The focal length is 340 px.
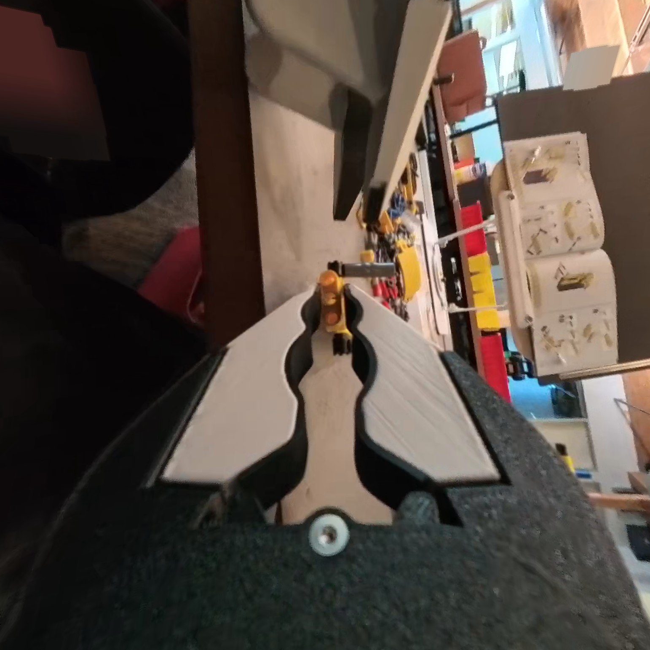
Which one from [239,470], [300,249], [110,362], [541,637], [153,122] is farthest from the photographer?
[153,122]

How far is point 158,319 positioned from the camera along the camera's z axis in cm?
24.5

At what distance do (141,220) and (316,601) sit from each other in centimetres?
90.4

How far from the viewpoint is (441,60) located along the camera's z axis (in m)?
2.086

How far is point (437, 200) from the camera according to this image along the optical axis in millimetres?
2091

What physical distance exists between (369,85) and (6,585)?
27.5cm

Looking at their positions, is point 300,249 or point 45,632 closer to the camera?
point 45,632

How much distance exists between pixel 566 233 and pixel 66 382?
0.627 m

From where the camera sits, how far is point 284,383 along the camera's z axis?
0.085 metres

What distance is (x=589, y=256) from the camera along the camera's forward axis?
506mm

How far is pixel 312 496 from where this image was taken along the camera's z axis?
0.150 m

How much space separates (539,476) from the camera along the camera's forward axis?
0.209 ft

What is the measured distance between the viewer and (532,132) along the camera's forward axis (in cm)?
51.4

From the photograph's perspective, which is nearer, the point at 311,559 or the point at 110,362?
the point at 311,559

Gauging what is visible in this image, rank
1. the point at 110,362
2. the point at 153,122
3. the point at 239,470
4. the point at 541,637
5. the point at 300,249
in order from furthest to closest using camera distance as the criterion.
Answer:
the point at 153,122 → the point at 110,362 → the point at 300,249 → the point at 239,470 → the point at 541,637

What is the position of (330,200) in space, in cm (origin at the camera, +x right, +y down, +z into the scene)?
(0.4, -7.9, 21.4)

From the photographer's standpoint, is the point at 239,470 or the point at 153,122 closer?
the point at 239,470

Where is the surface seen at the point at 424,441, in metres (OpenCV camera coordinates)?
(0.021, 0.024, 0.071)

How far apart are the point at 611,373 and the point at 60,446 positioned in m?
0.681

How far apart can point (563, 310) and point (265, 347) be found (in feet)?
1.855

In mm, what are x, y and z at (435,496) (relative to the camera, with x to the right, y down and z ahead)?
(21, 32, 62)

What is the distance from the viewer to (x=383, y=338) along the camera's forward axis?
0.101 metres

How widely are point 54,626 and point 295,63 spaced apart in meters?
0.183
